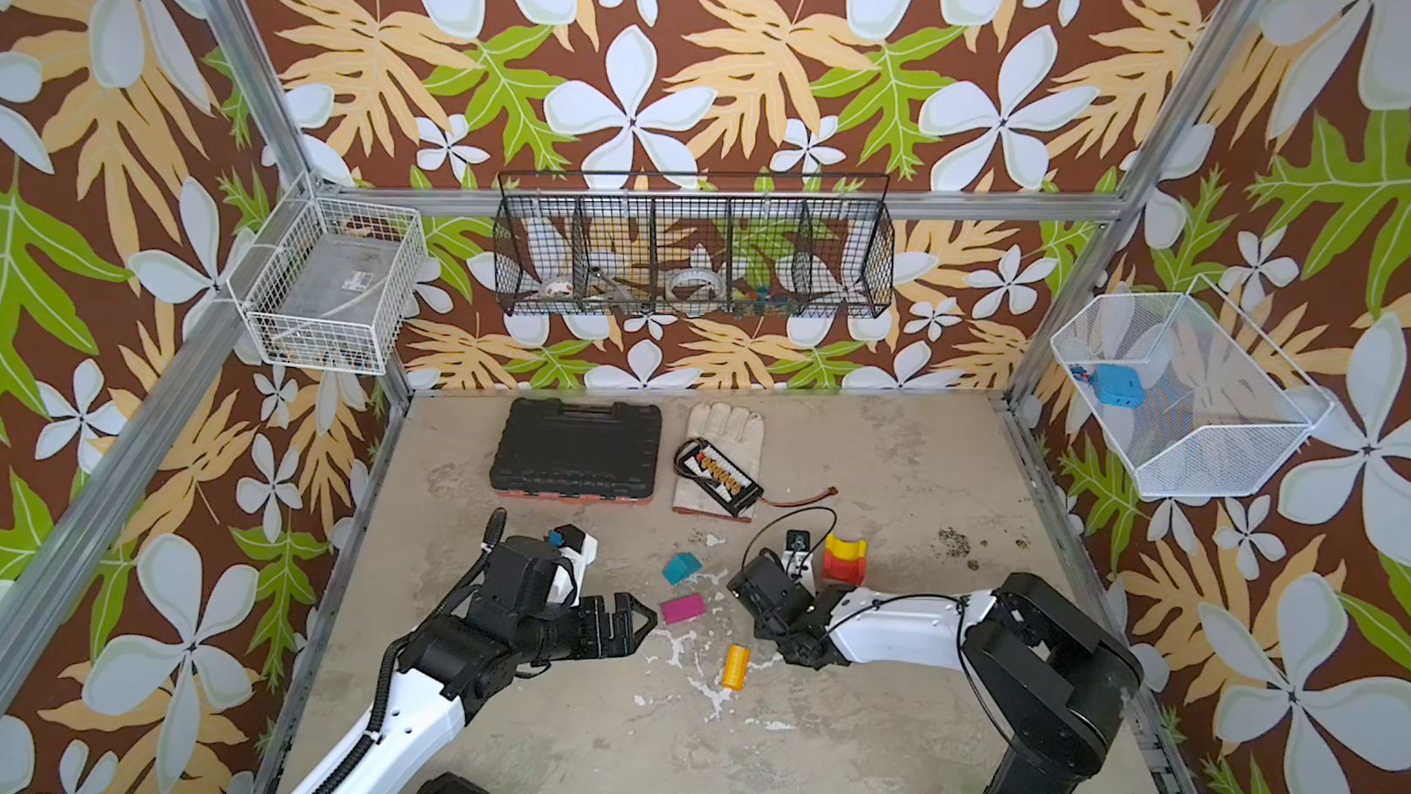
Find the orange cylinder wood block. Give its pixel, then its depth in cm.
(734, 671), 88.2 cm
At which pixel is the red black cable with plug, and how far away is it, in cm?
(833, 490), 108.4 cm
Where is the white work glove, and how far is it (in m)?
(736, 431), 1.153 m
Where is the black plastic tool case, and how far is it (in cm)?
(547, 448), 109.4 cm
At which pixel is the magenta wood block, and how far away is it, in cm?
(690, 607), 96.2 cm
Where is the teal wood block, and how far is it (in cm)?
(676, 570), 97.7 cm
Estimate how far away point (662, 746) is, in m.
0.833
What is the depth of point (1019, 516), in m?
1.057
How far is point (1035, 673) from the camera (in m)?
0.481
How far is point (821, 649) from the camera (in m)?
0.681
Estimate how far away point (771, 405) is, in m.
1.215
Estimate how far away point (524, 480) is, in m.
1.036
